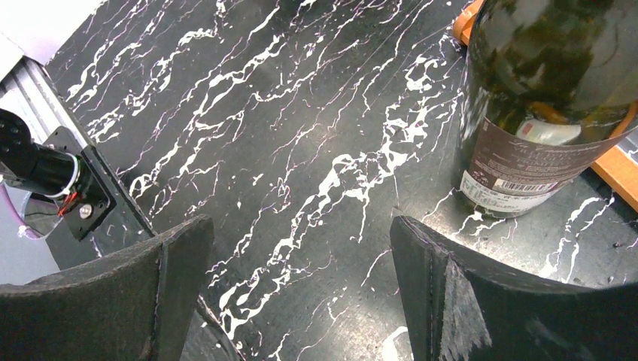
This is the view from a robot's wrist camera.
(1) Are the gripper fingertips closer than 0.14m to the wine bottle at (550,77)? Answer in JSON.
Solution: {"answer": true}
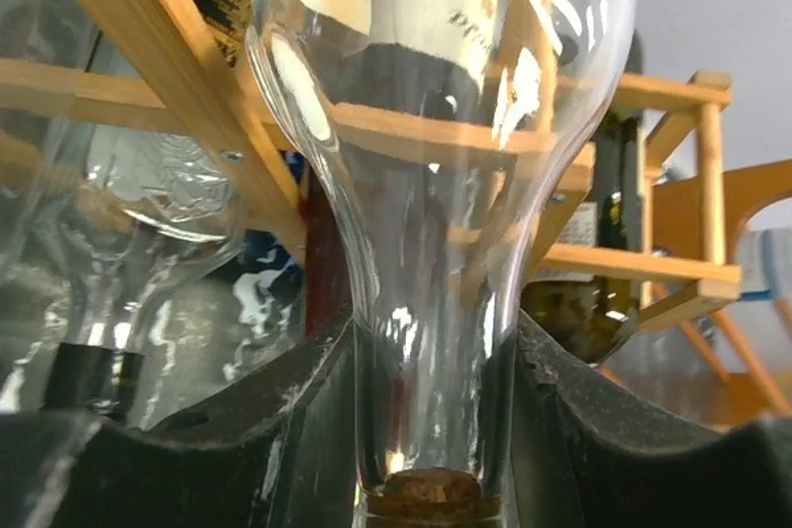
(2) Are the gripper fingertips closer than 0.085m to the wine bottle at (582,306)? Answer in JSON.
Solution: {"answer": false}
